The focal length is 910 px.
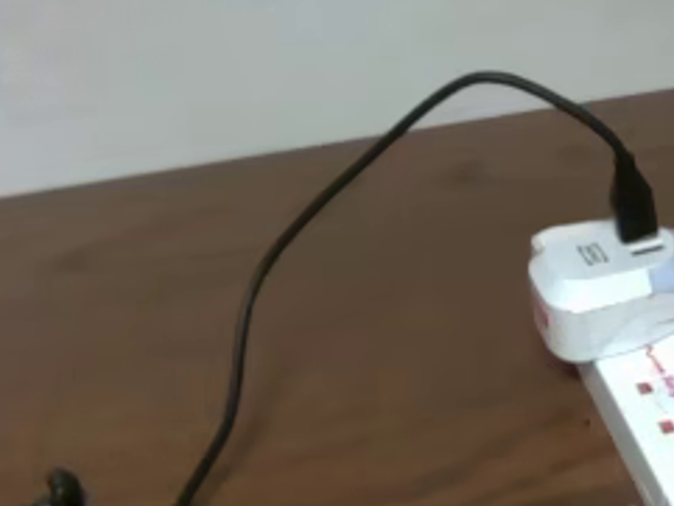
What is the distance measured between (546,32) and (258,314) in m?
0.288

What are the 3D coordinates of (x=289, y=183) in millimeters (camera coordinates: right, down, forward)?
(-26, -44, 589)

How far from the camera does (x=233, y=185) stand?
60.3 centimetres

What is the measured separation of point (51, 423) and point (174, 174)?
0.245 m

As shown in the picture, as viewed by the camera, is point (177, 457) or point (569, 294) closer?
point (569, 294)

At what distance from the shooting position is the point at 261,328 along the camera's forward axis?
0.454 m

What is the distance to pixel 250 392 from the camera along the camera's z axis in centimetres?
41.1

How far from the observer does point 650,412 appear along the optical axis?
1.011ft

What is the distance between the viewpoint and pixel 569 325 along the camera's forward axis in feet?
1.113

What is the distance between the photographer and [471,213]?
20.20 inches

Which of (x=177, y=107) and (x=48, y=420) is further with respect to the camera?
(x=177, y=107)

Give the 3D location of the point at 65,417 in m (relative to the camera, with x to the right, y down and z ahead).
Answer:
(-0.112, 0.071, 0.423)

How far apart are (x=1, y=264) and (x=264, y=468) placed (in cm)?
26.3

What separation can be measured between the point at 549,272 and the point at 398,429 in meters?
0.087

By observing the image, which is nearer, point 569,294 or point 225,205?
point 569,294

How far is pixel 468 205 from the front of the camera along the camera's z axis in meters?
0.524

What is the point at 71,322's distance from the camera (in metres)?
0.492

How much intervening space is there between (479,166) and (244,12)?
0.175 metres

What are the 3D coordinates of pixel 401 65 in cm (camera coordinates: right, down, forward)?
(4.5, -12.5, 60.8)

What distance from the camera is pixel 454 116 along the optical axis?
0.632m

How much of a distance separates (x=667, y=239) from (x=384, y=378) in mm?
136

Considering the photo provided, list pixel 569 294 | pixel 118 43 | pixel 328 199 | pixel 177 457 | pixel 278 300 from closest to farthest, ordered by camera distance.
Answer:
pixel 569 294 < pixel 177 457 < pixel 278 300 < pixel 328 199 < pixel 118 43

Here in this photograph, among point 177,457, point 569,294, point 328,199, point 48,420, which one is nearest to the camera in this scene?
point 569,294
